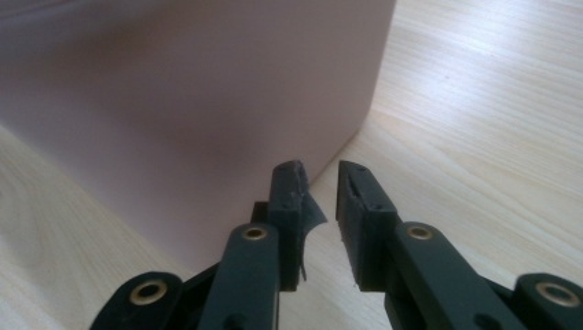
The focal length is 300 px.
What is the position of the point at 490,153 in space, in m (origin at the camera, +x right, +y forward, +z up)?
(0.117, 0.175, 0.007)

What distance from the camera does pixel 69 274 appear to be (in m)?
0.152

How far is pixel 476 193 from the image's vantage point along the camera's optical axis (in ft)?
0.527

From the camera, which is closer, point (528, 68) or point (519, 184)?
point (519, 184)

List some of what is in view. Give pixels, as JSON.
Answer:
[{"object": "box wall", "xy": [193, 88]}]

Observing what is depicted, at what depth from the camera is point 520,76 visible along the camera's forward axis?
0.211 m

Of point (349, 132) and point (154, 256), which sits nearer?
point (154, 256)

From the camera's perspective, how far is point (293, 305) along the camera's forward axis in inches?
5.33

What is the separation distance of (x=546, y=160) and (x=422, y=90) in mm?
83

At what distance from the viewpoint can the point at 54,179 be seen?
0.187m

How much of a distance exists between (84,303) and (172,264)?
45 mm

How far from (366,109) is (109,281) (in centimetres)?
17.0

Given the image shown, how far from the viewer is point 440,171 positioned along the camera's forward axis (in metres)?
0.170

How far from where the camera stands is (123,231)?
0.164 metres

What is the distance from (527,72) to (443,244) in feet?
0.715

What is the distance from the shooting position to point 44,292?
0.147 meters

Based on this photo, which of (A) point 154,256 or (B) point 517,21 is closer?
(A) point 154,256

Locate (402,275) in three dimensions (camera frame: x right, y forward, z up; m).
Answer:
(0.024, 0.063, -0.024)
